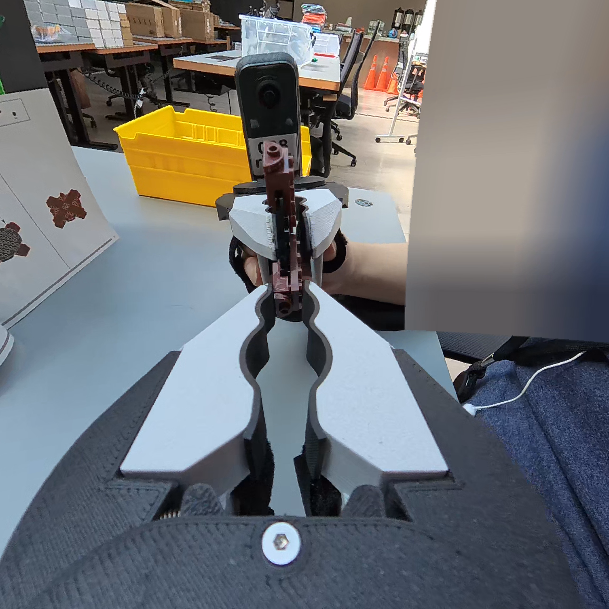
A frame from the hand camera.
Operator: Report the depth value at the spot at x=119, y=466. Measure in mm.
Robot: 63mm
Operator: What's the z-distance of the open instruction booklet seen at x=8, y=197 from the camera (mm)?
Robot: 313mm
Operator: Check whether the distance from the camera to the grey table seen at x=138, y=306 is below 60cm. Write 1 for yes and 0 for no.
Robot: 1
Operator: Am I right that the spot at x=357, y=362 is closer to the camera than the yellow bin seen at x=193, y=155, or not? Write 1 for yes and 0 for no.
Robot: 1
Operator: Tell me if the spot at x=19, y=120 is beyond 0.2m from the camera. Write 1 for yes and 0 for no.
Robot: 1
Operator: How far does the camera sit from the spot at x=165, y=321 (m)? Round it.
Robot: 0.34m
